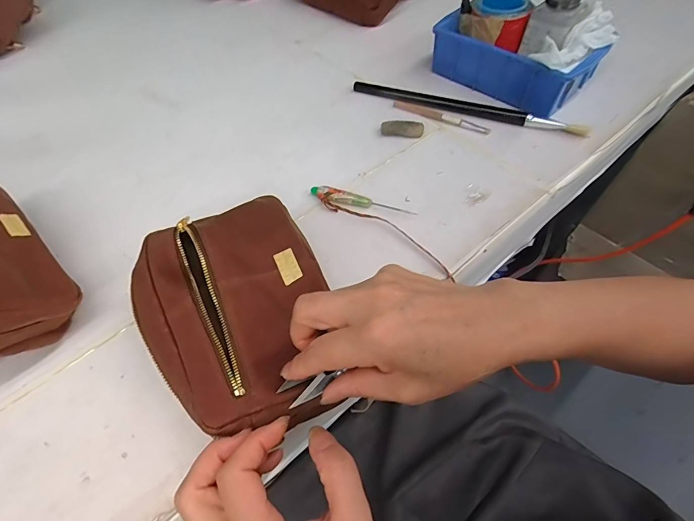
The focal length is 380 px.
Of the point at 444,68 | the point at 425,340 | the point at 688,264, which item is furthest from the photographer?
the point at 688,264

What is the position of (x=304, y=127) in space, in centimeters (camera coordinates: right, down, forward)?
(-5.5, -17.2, 49.9)

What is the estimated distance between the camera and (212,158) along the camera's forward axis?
46.8 centimetres

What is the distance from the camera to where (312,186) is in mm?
433

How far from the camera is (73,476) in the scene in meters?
0.275

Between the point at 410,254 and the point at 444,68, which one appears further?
the point at 444,68

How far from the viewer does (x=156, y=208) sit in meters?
0.429

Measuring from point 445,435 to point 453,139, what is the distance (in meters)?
0.345

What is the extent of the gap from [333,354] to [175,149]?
39.6 centimetres

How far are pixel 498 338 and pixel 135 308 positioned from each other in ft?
0.830

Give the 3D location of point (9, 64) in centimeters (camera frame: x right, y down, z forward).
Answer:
(-54.7, -31.7, 61.8)

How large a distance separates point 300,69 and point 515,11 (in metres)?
0.306

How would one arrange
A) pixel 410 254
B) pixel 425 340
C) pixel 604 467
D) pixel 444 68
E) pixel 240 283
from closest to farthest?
pixel 425 340
pixel 240 283
pixel 410 254
pixel 604 467
pixel 444 68

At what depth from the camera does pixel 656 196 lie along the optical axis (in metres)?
0.715

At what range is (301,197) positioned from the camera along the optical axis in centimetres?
42.4

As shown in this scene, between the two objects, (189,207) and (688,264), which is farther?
(688,264)

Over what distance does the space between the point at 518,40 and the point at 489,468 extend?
53.3 centimetres

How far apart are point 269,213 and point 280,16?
0.551 metres

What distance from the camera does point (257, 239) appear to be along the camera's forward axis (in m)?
0.302

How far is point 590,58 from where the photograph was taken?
0.471 meters

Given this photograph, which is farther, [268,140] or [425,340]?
[268,140]

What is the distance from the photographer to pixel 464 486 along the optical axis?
39.4 cm

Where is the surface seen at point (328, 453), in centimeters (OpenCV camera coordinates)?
(-1.1, 11.3, 22.4)
